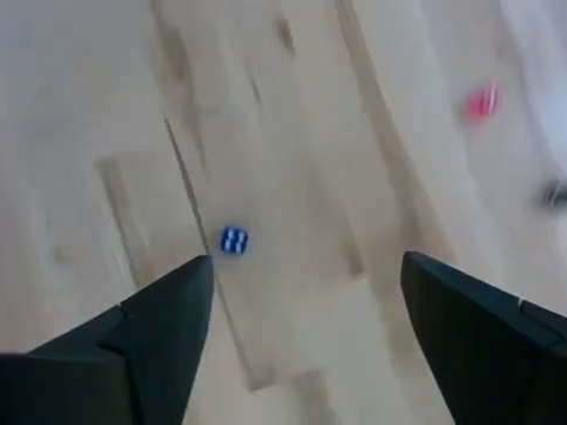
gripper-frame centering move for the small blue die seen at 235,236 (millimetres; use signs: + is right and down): (-35, 36)
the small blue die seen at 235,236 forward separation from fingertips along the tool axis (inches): 4.2
